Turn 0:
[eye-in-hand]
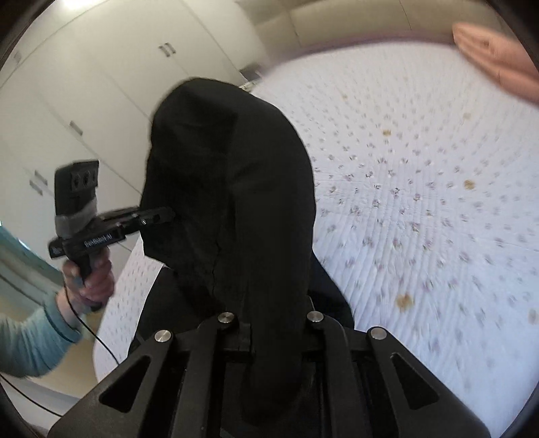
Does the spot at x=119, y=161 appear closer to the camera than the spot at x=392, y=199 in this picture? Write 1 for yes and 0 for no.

0

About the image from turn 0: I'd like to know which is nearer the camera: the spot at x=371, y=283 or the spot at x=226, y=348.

The spot at x=226, y=348.

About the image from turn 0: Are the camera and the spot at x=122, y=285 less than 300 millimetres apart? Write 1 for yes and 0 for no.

0

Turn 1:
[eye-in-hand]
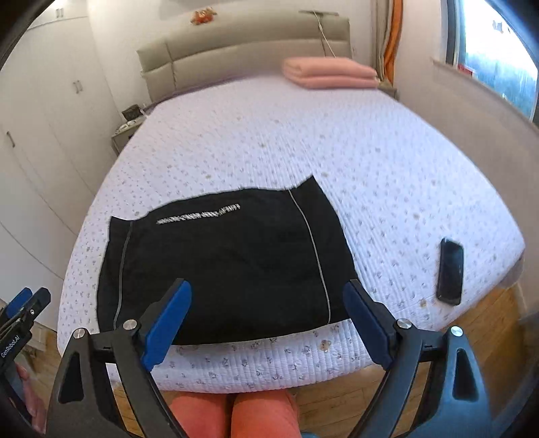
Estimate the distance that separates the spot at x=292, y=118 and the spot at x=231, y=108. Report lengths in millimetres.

343 millimetres.

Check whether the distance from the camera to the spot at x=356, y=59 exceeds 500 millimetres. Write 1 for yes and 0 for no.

1

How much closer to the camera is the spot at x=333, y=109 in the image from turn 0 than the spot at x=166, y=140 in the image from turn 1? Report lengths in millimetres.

348 millimetres.

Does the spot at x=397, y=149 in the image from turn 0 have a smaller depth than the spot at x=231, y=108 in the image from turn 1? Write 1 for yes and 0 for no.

1

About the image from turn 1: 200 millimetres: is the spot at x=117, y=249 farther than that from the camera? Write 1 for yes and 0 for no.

1

